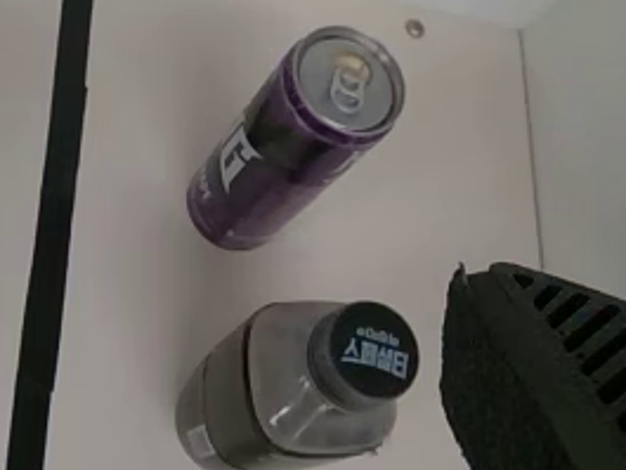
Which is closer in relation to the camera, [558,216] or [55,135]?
[55,135]

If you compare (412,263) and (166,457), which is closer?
(166,457)

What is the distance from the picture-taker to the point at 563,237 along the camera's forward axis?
60.6cm

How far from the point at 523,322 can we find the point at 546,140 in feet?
1.829

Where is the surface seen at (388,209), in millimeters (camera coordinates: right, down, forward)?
(45, -16, 584)

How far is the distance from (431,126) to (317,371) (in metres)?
0.304

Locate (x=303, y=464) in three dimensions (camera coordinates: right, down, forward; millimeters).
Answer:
(-5, 98, 399)

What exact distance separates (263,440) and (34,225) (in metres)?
0.186

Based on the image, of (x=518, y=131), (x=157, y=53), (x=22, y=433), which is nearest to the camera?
(x=22, y=433)

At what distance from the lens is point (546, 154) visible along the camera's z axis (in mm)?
637

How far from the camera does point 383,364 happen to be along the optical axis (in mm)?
355

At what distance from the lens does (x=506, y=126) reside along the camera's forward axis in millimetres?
648

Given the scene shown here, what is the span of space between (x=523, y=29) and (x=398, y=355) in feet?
1.289

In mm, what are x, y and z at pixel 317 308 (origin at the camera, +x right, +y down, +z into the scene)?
(1, 31, 392)

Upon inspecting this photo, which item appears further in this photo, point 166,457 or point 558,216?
point 558,216

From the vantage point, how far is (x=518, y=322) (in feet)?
0.335

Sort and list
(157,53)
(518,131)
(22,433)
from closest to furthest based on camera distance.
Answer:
(22,433) < (157,53) < (518,131)

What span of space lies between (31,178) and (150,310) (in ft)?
0.318

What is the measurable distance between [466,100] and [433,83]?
26 millimetres

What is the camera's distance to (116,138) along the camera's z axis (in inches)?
20.62

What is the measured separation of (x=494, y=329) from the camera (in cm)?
10.2

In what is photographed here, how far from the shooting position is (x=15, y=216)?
0.482 m

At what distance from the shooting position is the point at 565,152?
2.033 feet
